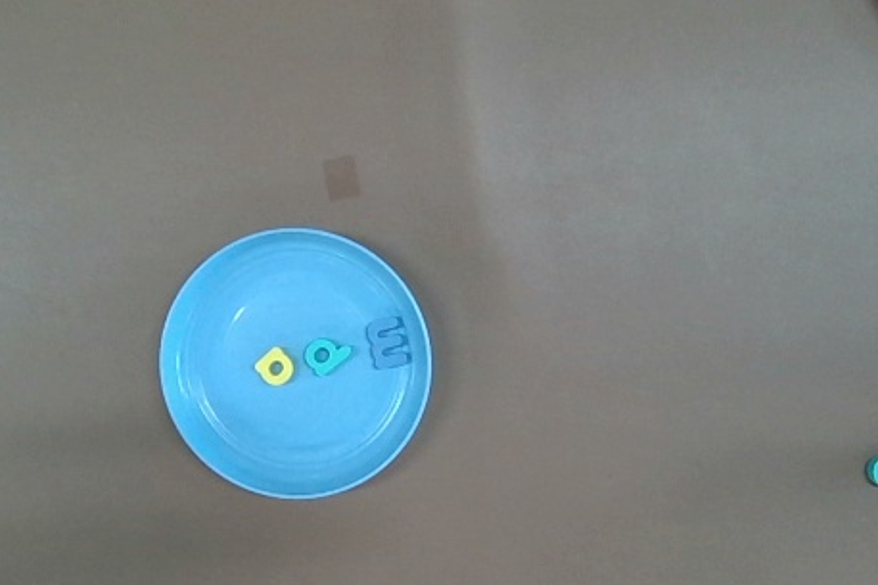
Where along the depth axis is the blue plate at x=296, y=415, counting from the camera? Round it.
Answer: Around 56 cm.
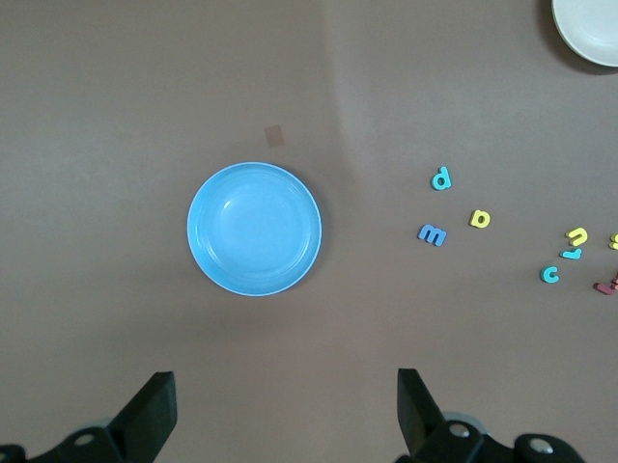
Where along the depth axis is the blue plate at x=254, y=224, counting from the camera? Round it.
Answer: Around 57 cm.
